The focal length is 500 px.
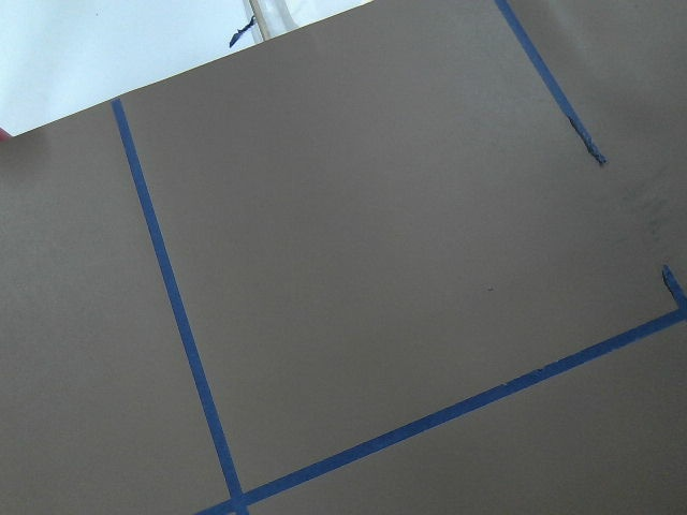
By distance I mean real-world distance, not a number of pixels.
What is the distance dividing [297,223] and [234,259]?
6.6 cm

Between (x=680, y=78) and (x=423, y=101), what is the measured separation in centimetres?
24.5

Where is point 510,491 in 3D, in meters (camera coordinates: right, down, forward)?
(0.130, 0.181, 0.389)

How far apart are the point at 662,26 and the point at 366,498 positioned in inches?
20.65

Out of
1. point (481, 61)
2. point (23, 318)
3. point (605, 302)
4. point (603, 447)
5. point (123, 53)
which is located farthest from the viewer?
point (123, 53)

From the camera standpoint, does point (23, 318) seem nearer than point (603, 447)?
No

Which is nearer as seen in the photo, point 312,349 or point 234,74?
point 312,349

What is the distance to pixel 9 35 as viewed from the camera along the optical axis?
2.049 ft

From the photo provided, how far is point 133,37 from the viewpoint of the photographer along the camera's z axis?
0.614 m

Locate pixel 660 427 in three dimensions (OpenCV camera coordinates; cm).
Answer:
(25.1, 13.3, 39.4)

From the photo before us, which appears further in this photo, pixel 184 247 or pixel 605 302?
pixel 184 247

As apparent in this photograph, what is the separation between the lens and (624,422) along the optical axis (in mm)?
397

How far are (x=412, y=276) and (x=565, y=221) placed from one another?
0.145 meters

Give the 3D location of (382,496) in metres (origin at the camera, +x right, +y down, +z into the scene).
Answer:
(0.031, 0.186, 0.394)

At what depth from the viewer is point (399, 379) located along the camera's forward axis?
417 mm

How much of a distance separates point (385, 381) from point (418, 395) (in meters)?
0.029

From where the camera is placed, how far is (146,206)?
1.556ft

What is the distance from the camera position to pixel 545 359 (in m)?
0.414

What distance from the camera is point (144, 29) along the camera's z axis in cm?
61.6

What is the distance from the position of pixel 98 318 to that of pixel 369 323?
243mm

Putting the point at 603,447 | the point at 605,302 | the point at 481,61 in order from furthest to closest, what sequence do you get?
the point at 481,61, the point at 605,302, the point at 603,447

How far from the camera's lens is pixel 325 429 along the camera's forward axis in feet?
1.346

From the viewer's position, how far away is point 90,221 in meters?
0.473
